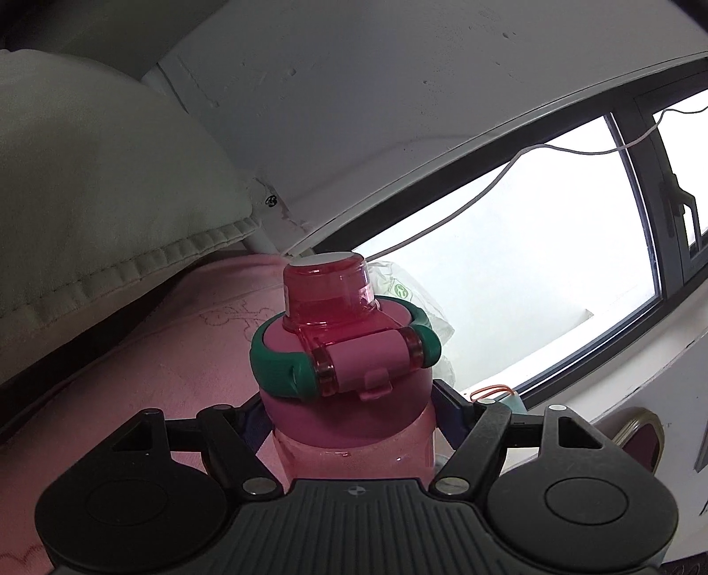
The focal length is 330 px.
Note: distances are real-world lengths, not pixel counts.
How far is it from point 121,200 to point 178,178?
6.8 centimetres

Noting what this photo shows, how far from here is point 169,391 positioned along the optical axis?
6.50 inches

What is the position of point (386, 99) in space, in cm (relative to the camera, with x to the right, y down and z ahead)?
(3.1, -25.7, 34.6)

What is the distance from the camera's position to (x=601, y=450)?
61 millimetres

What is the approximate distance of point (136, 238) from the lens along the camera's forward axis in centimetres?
16.3

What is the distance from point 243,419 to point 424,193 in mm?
465

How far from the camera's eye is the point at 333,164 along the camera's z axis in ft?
1.25

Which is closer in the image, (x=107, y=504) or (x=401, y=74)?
(x=107, y=504)

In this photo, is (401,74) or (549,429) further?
(401,74)

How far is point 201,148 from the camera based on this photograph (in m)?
0.26

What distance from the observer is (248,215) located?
30.6 centimetres

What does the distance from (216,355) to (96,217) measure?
125 millimetres

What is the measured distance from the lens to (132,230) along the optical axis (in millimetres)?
161

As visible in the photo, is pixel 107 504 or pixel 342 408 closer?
pixel 107 504

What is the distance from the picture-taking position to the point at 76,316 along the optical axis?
0.384ft

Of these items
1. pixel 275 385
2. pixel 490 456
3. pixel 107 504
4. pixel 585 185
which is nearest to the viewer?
pixel 107 504

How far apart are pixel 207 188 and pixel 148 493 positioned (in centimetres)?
25.8

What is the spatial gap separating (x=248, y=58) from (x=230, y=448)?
18.40 inches

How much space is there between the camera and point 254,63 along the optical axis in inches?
13.19

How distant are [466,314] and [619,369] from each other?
36.6cm

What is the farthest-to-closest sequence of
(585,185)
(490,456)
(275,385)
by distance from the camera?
(585,185) > (275,385) > (490,456)

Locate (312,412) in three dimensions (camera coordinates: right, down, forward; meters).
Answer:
(-0.015, 0.032, 0.101)

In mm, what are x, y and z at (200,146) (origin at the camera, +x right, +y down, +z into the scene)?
(-148, -151, 255)
